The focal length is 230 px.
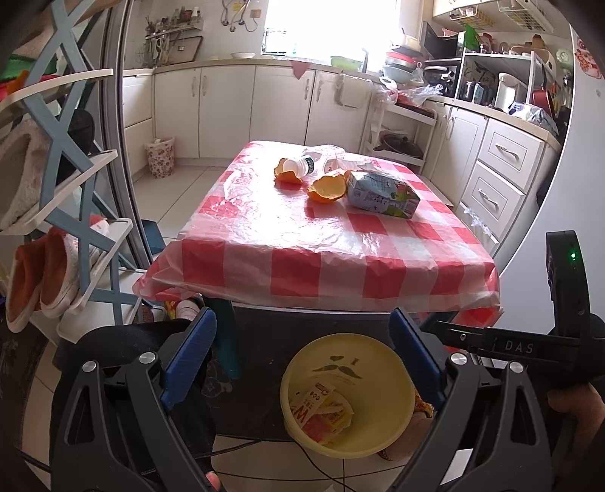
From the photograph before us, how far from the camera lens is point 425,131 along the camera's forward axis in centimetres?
119.0

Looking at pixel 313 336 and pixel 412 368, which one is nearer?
pixel 412 368

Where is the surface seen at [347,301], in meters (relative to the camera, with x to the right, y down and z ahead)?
(0.056, 0.066, 0.269)

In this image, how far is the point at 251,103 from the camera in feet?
4.091

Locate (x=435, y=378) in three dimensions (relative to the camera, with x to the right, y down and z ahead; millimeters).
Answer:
(47, 46, 62)

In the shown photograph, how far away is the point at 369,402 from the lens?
406mm

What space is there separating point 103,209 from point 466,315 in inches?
31.81

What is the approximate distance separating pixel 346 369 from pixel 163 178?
1.525m

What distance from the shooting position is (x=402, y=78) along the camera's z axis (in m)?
1.102

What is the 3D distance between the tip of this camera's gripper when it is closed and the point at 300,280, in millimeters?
130

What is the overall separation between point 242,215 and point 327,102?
1.277 m

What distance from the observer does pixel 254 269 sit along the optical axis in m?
0.255

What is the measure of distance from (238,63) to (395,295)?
4.952 ft

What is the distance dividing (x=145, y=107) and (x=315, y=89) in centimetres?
113.6

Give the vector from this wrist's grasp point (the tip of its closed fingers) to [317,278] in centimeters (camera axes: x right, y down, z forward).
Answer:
(1.9, 0.2, 13.1)

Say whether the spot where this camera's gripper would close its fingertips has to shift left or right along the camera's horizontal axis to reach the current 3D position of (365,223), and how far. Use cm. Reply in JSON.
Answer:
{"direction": "right", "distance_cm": 9.8}

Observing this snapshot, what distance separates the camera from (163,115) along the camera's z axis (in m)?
1.228

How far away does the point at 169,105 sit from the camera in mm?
1189

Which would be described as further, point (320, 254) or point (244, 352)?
point (244, 352)

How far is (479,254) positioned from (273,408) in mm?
550

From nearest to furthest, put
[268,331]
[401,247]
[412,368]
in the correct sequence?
[412,368] → [401,247] → [268,331]

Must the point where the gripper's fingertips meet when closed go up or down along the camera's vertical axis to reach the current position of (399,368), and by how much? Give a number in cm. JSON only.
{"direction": "down", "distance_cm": 17.6}

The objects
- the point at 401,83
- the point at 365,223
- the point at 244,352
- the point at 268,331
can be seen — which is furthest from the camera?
the point at 401,83

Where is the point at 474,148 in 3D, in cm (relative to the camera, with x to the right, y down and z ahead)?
(79.9, -44.7, 78.3)

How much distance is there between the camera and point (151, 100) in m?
1.124

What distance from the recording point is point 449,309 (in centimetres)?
27.9

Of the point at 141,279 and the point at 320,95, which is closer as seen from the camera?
the point at 141,279
